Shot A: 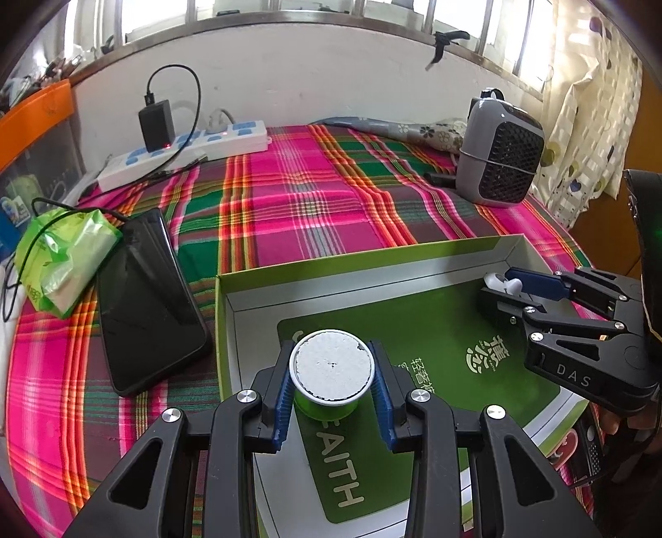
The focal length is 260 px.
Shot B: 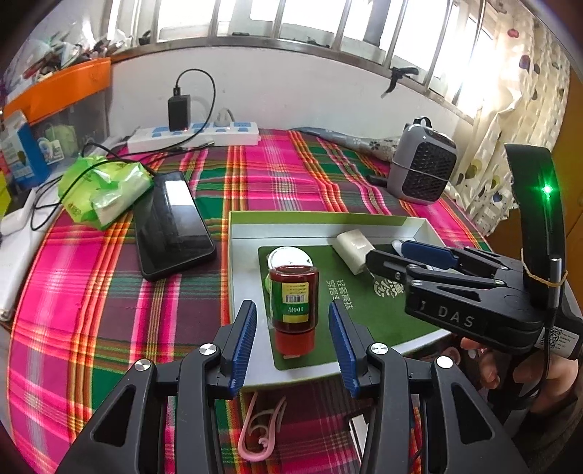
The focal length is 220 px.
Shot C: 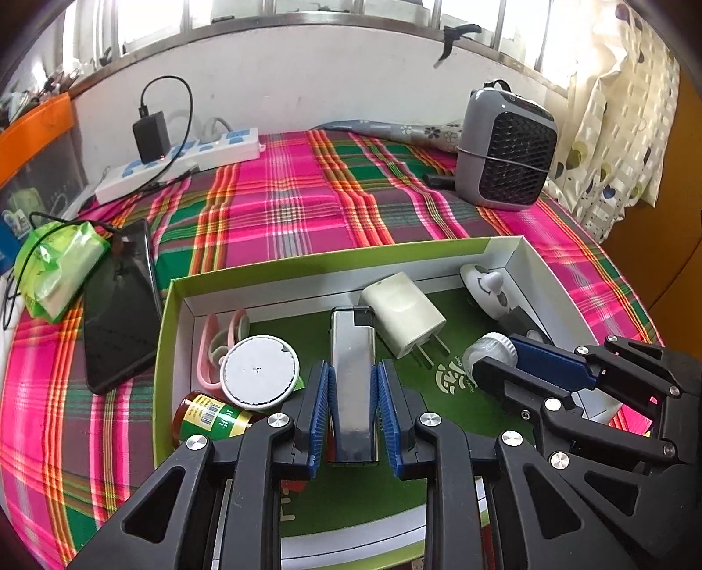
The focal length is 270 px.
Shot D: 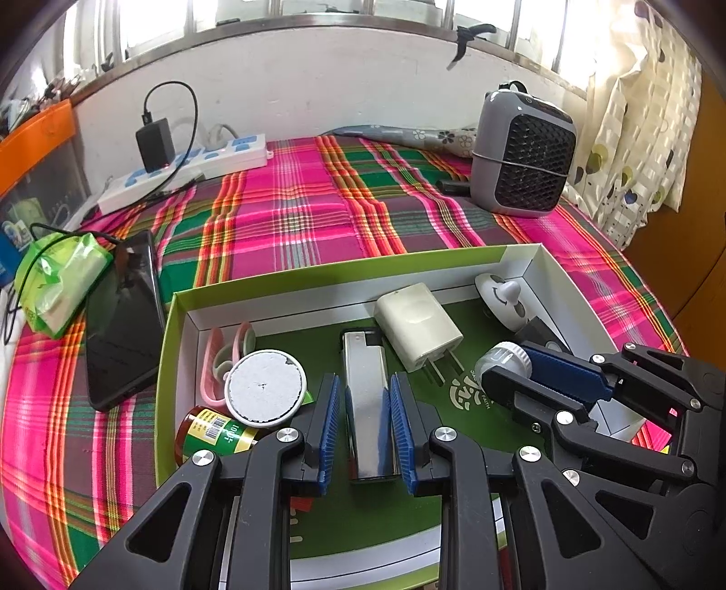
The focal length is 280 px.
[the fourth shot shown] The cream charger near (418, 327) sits 5.4 inches from the camera.
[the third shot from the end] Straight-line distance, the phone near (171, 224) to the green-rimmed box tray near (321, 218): 6.0 inches.
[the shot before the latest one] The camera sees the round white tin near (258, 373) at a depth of 3.9 inches.
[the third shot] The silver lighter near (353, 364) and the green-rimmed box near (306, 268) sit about 2.3 inches from each other.
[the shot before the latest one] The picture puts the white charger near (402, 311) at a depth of 5.5 inches.
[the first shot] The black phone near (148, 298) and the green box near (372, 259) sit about 5.8 inches from each other.
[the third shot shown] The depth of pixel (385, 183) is 10.7 inches.
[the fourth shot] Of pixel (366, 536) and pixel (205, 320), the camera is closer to pixel (366, 536).
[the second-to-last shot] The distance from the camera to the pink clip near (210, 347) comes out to 4.9 inches.
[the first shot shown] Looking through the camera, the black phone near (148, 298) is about 5.4 inches away.
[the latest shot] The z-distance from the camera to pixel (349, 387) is 4.9 inches.
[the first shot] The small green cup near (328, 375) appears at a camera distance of 3.8 inches.
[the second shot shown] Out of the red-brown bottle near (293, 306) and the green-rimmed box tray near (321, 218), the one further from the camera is the green-rimmed box tray.
